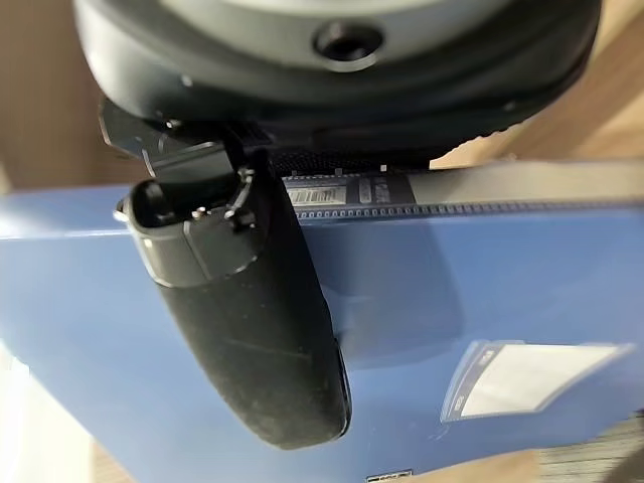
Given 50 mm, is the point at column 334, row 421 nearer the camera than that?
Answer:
No.
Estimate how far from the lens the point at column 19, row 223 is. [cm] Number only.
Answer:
9.4
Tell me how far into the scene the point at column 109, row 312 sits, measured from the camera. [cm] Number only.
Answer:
10.7
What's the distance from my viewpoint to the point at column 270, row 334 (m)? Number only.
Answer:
0.065
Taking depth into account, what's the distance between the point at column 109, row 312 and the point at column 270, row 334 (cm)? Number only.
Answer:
7.5
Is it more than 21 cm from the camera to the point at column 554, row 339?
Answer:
No.
